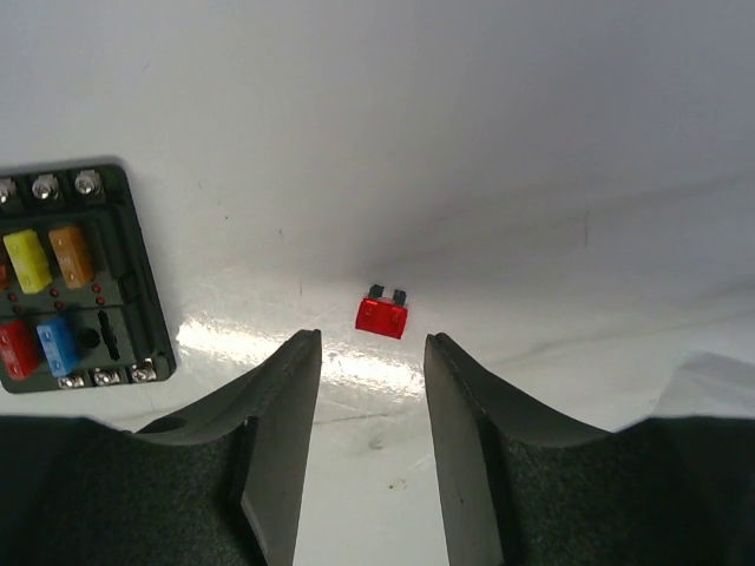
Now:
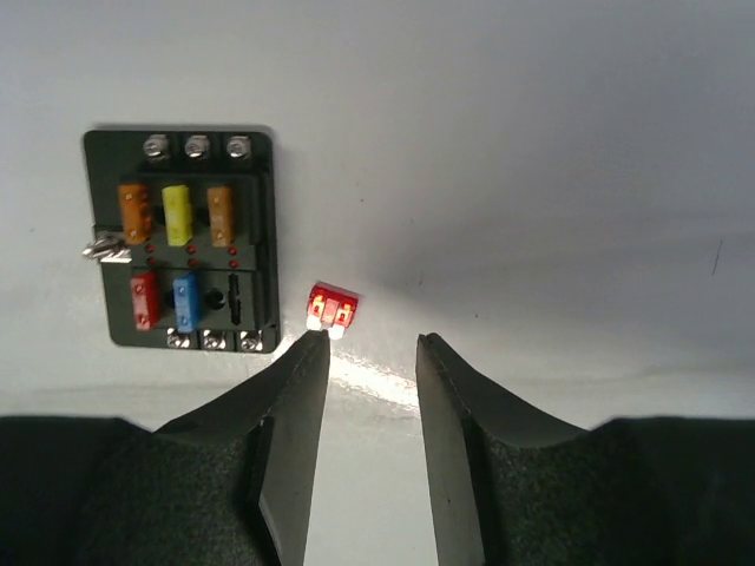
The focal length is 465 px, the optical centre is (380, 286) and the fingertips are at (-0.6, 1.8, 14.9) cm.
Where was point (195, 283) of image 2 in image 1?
[65, 325]
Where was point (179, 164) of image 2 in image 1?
[32, 207]
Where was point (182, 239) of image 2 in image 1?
[37, 285]
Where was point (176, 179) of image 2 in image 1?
[22, 225]
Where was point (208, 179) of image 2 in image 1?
[59, 220]
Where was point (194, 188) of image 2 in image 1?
[42, 231]
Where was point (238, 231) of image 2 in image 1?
[98, 268]
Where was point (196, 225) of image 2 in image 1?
[53, 268]
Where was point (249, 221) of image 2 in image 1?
[106, 256]
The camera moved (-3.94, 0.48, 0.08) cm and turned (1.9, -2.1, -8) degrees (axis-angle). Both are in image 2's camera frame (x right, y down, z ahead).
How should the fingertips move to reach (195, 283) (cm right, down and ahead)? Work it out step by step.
Same point in image 1: (65, 325)
Lens distortion: small
With the camera's turn undone = (65, 325) rotated by (-1.9, 2.1, 8) degrees = (85, 297)
Disparity in x = 85 − 195 = -110 px
Pixels from centre = 85 − 380 = -295 px
Depth = (focal length × move right − pixels from centre × move ahead) ÷ disparity = (465 × (-3.94) − (-295) × 0.08) ÷ (-110) = (-1832.1 − (-23.6)) ÷ (-110) = -1808.5 ÷ (-110) = 16.4 cm
Right of the camera = (x − centre x) × depth ÷ focal length = (195 − 380) × 16.4 ÷ 465 = -6.5 cm
Down from the camera = (y − centre y) × depth ÷ focal length = (283 − 286) × 16.4 ÷ 465 = -0.1 cm
From the fingertips = (right, down, depth) − fingertips = (-6.5, -0.1, 16.4) − (-0.6, 1.8, 14.9) = (-5.9, -1.9, 1.5) cm
If I closed now, would that point be between the fingertips? no
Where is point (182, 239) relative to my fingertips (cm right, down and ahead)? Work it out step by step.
Same point in image 1: (37, 285)
Lens distortion: small
With the camera's turn undone = (37, 285) rotated by (-1.9, 2.1, 8) degrees = (65, 255)
Disparity in x = 65 − 182 = -117 px
Pixels from centre = 65 − 380 = -315 px
Depth = (focal length × move right − pixels from centre × move ahead) ÷ disparity = (465 × (-3.94) − (-315) × 0.08) ÷ (-117) = (-1832.1 − (-25.2)) ÷ (-117) = -1806.9 ÷ (-117) = 15.4 cm
Right of the camera = (x − centre x) × depth ÷ focal length = (182 − 380) × 15.4 ÷ 465 = -6.6 cm
Down from the camera = (y − centre y) × depth ÷ focal length = (239 − 286) × 15.4 ÷ 465 = -1.6 cm
From the fingertips = (right, down, depth) − fingertips = (-6.6, -1.6, 15.4) − (-0.6, 1.8, 14.9) = (-6.0, -3.4, 0.5) cm
If I closed now, would that point be between the fingertips? no
